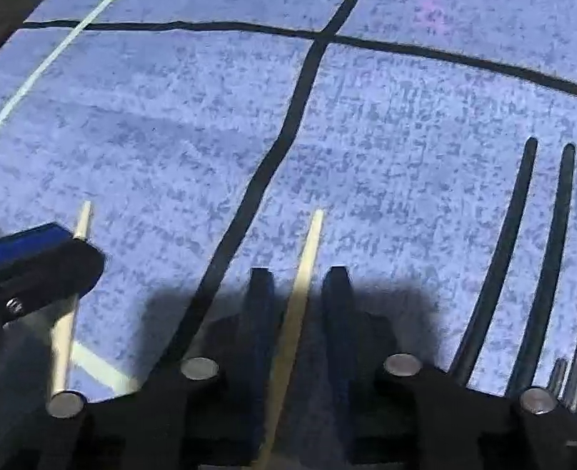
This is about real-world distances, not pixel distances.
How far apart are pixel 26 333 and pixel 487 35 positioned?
0.222 meters

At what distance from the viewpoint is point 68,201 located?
6.43 inches

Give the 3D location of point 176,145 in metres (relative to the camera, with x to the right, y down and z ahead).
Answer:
(-0.044, -0.034, 0.166)

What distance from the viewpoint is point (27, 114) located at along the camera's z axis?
19.7 centimetres

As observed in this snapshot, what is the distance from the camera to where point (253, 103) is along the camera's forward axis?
16.8 cm

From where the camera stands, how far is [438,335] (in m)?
0.116

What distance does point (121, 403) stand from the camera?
7.3 centimetres

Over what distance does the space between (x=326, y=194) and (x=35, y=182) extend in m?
0.129

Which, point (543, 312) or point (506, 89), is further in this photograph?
point (506, 89)

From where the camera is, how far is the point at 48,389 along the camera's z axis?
12.8 centimetres

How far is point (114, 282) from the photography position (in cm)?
14.3

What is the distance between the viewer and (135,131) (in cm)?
17.4

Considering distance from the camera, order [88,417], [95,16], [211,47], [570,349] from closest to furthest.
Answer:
[88,417]
[570,349]
[211,47]
[95,16]

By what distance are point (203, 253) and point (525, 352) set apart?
0.103m

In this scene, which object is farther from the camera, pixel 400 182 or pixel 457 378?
pixel 400 182

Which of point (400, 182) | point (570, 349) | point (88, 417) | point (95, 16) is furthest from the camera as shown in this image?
point (95, 16)

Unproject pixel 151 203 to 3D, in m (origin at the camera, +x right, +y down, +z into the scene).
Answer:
(-0.050, -0.011, 0.155)

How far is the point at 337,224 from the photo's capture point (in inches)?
5.43

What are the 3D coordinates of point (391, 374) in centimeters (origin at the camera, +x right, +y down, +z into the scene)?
(1.9, 2.6, 7.7)

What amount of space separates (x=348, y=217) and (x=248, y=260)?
3.4 cm

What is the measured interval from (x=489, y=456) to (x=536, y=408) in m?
0.012

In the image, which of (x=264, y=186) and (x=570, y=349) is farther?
(x=264, y=186)

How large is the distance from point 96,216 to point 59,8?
0.198 meters
